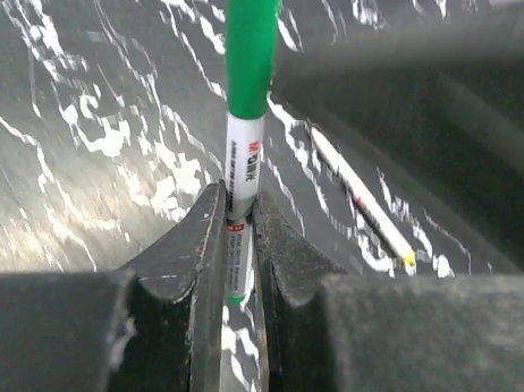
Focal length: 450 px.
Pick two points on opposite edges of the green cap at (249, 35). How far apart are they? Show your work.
Real size ≈ 1.2 cm
Edge pixels: (226, 35), (276, 36)
Size in pixels = √((276 - 226)² + (36 - 35)²) = 50 px
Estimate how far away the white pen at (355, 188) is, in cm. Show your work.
Real size ≈ 13.7 cm
Edge pixels: (309, 127), (412, 263)
Size in pixels = √((412 - 309)² + (263 - 127)²) = 171 px
Distance = focal length × real size / size in pixels = 450 × 13.7 / 171 = 36.1 cm
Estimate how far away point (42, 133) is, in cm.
26.5
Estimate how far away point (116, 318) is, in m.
0.039
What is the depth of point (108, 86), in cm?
29.4
